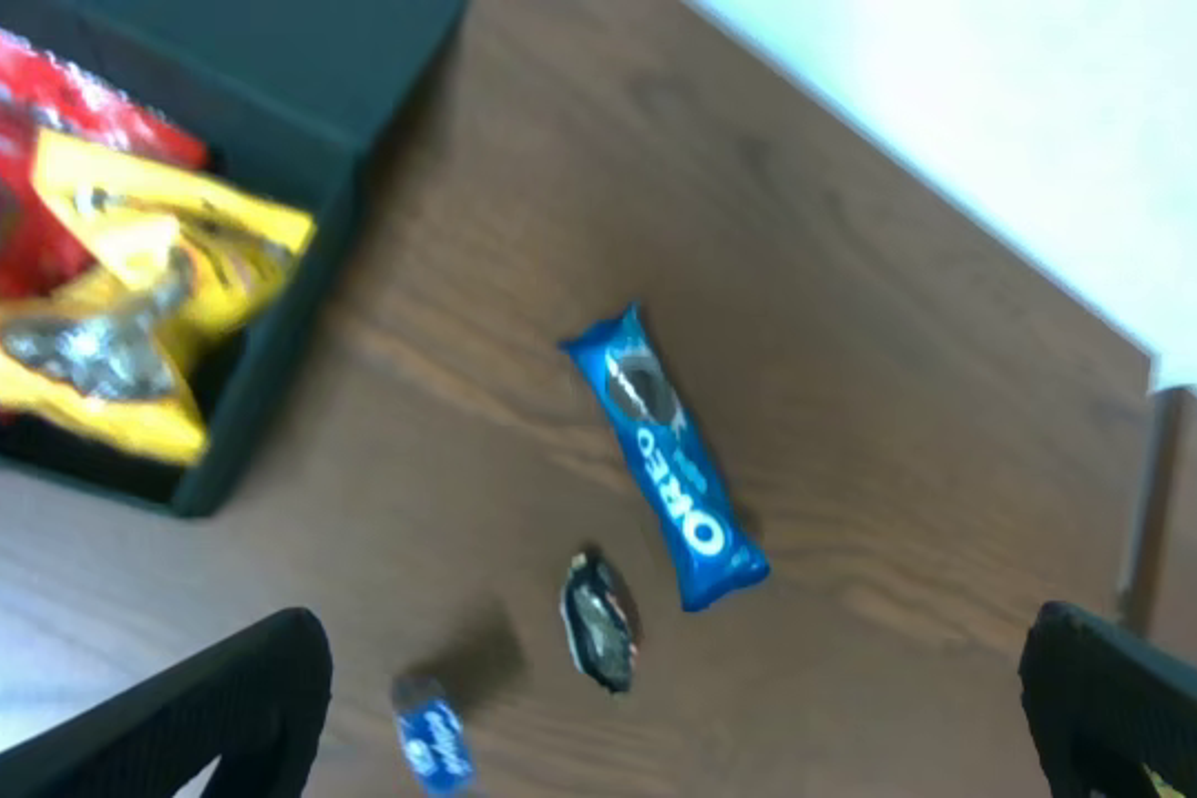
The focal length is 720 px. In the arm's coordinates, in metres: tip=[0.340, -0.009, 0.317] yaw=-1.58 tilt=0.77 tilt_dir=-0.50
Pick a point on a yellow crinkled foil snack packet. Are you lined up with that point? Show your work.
Yellow crinkled foil snack packet: at (83, 355)
Spot straight below the gripper: (418, 584)
Gap right in the image ≈ -0.149 m
Gap up in the image ≈ 0.095 m
Image right, in the arm's axes = (cos(yaw), sin(yaw)) = (cos(-1.58), sin(-1.58)) = (-0.009, -1.000)
Image up, in the arm's axes = (-sin(yaw), cos(yaw)) = (1.000, -0.009)
Move = gap right × image right + gap up × image up = -0.149 × (-0.009, -1.000) + 0.095 × (1.000, -0.009) = (0.096, 0.148) m
Goal = tip + move = (0.340, -0.009) + (0.096, 0.148) = (0.436, 0.139) m
Length of the move = √(0.096² + 0.148²) = 0.176 m
Lined up (within 0.02 m)? 0.176 ≥ 0.02, so no
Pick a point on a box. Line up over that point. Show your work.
Box: at (353, 54)
Spot straight below the gripper: (418, 584)
Gap right in the image ≈ -0.063 m
Gap up in the image ≈ 0.280 m
Image right, in the arm's axes = (cos(yaw), sin(yaw)) = (cos(-1.58), sin(-1.58)) = (-0.009, -1.000)
Image up, in the arm's axes = (-sin(yaw), cos(yaw)) = (1.000, -0.009)
Move = gap right × image right + gap up × image up = -0.063 × (-0.009, -1.000) + 0.280 × (1.000, -0.009) = (0.281, 0.060) m
Goal = tip + move = (0.340, -0.009) + (0.281, 0.060) = (0.621, 0.051) m
Length of the move = √(0.281² + 0.060²) = 0.287 m
Lined up to begin with (within 0.02 m)? 0.287 ≥ 0.02, so no
